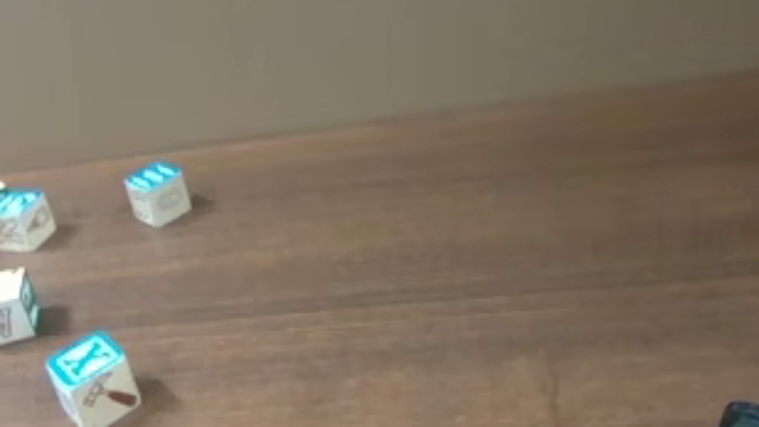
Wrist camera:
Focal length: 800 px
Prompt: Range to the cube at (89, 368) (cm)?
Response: Close to 36.2 cm.

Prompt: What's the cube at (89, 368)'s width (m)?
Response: Best guess: 0.032 m.

